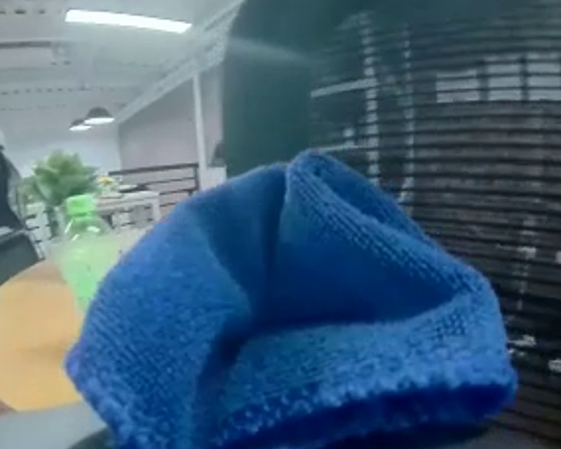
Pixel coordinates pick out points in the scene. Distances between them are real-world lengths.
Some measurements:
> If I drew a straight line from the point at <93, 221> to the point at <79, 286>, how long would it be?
7.8 cm
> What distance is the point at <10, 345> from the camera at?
32.7 cm
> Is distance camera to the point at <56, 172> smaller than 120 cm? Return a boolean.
true
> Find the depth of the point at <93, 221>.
29.8 cm
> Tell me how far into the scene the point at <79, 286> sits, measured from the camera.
29.2 cm
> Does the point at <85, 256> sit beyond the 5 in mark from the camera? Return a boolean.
true
